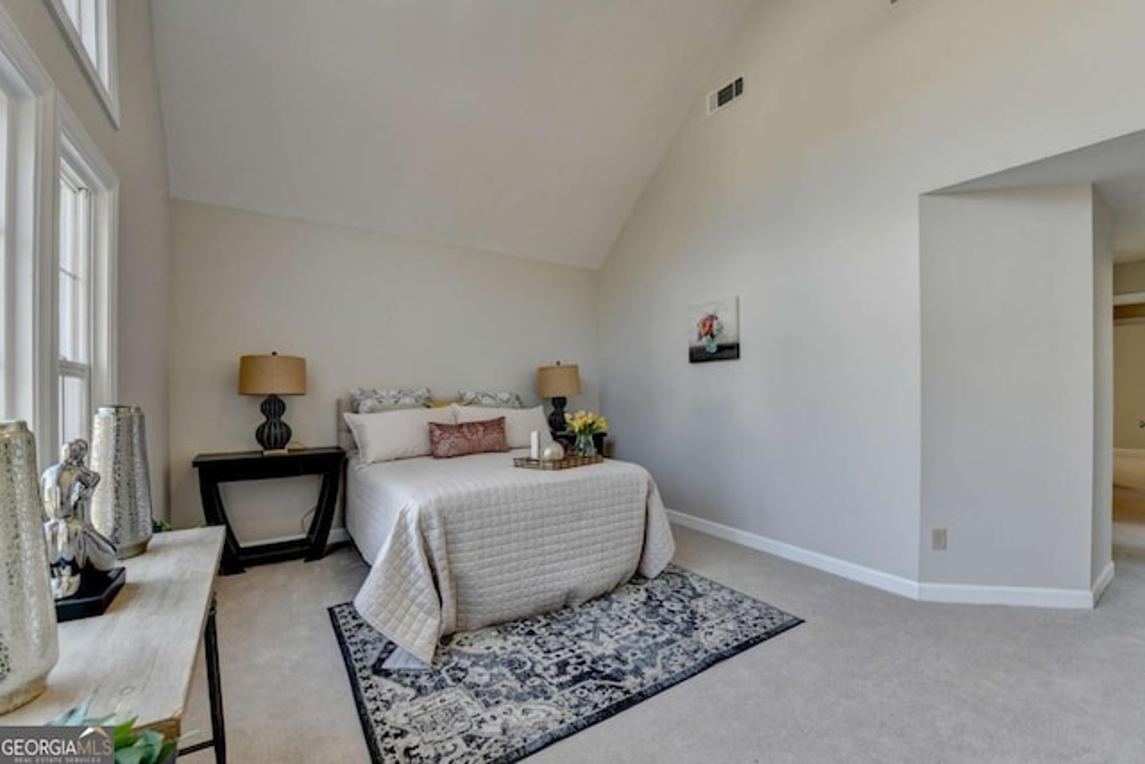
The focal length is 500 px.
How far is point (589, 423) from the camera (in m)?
3.107
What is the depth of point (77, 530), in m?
1.066
